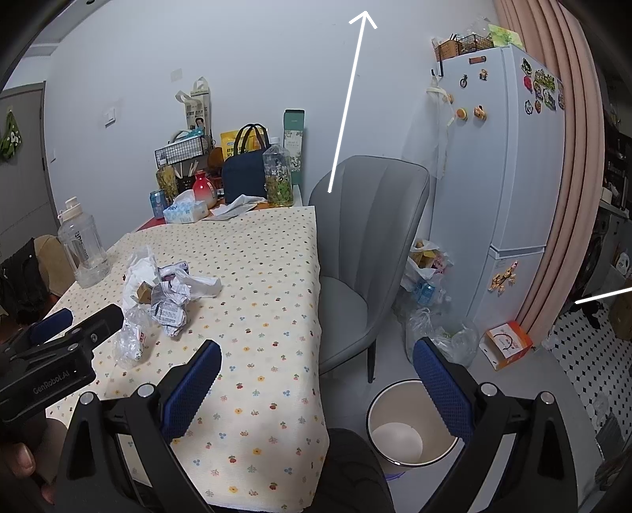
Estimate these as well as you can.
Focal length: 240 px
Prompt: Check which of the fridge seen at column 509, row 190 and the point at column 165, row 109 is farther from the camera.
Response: the point at column 165, row 109

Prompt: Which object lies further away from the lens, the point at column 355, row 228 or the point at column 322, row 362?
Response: the point at column 355, row 228

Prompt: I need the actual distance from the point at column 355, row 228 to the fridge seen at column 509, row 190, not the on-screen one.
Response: about 62.2 centimetres

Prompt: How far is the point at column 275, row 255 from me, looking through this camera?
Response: about 49.2 centimetres

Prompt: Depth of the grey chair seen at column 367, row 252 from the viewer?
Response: about 77.9 centimetres

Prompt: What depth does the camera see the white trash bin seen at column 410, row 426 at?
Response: about 61.4 centimetres

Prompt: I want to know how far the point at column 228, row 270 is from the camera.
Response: about 44.9 centimetres

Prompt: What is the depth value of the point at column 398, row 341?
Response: about 118.2 centimetres

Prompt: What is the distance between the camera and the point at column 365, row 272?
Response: about 79.7 centimetres

